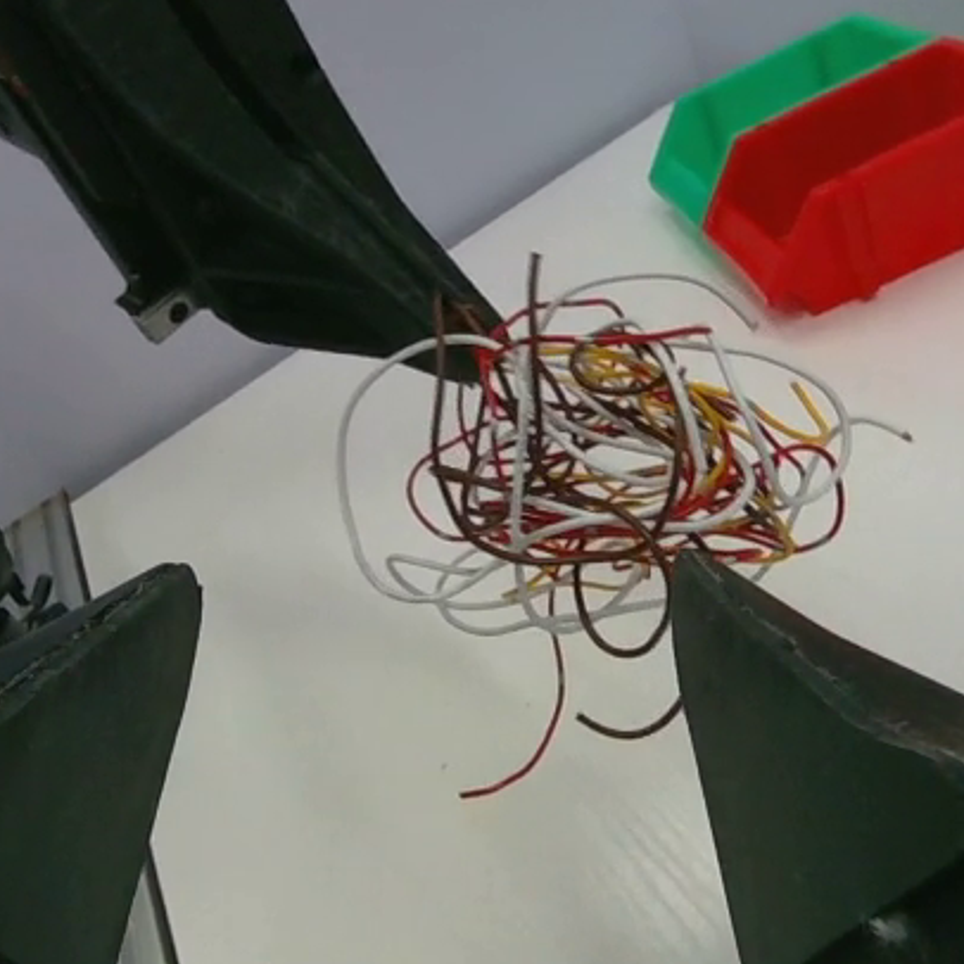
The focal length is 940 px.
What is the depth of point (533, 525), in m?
0.203
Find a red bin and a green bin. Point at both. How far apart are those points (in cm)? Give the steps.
Red bin: pixel (922, 157), depth ~ 49.0 cm
Green bin: pixel (844, 51), depth ~ 67.1 cm
Offset across the image ~ 13.9 cm
Depth offset = 67.1 - 49.0 = 18.1 cm
Straight-line distance = sqrt(offset across the image**2 + depth offset**2) = sqrt(13.9**2 + 18.1**2) = 22.8 cm
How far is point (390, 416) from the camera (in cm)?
67.4
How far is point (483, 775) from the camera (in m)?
0.393
